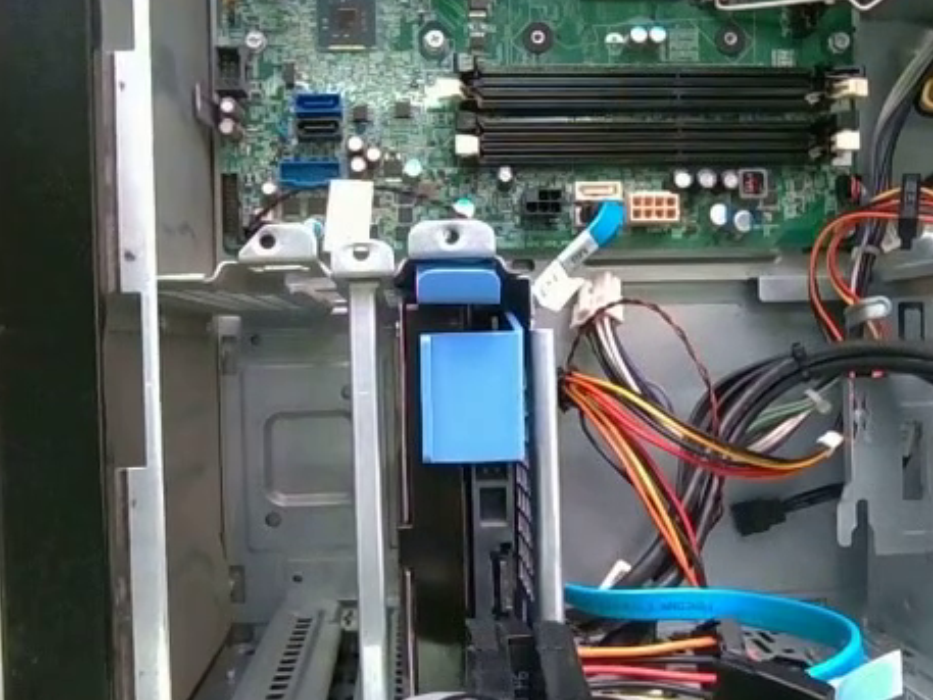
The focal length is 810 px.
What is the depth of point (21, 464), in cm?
13.9
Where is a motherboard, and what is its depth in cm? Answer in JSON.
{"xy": [482, 31], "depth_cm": 30.2}
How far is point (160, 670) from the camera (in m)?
0.15
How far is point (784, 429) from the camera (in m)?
0.30
